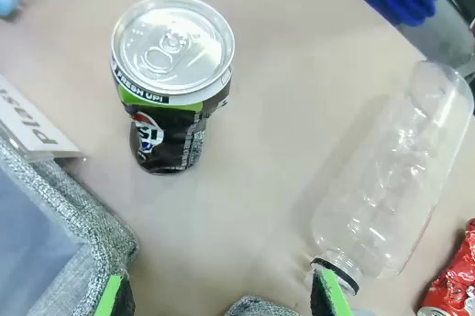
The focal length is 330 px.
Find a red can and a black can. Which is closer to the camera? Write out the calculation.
Red can: at (462, 277), depth ≈ 25.7 cm
Black can: at (169, 81), depth ≈ 13.4 cm
Depths: 13.4 < 25.7
Closer: black can
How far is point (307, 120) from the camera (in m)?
0.282
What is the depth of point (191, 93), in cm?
13.8
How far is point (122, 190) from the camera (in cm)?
25.2
